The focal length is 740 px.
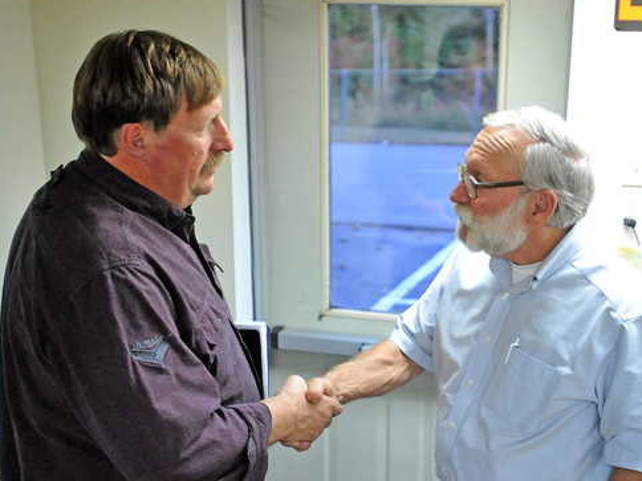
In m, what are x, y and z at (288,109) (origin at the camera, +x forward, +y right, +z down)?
(2.40, -0.11, -0.43)

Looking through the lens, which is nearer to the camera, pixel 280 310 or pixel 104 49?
pixel 104 49

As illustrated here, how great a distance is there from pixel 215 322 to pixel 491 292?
0.60 m

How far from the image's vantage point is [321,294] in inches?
99.7

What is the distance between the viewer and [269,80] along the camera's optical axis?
2.39 metres

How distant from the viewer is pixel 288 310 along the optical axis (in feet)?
8.45

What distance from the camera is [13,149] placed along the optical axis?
8.32 ft

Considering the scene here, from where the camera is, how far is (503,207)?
4.76 feet

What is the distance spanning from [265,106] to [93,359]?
1.44 meters

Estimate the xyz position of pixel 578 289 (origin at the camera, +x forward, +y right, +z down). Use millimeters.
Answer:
(1419, 498, 95)

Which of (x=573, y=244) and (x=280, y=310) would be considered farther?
(x=280, y=310)

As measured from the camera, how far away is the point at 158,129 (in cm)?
122

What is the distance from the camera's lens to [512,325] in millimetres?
1490

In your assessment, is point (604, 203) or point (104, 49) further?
point (604, 203)

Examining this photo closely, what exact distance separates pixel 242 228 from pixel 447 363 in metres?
1.01

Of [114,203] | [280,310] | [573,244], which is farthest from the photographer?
[280,310]

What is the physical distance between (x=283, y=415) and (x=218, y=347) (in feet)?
0.72

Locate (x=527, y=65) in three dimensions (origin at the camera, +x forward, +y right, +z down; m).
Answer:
(2.18, 0.61, -0.52)

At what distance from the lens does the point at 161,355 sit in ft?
3.82

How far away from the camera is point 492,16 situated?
217 centimetres

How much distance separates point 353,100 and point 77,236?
1370 mm

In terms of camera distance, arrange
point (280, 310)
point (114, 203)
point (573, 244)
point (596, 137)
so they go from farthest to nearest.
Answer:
point (280, 310) > point (596, 137) > point (573, 244) > point (114, 203)

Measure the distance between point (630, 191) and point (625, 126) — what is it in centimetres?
18
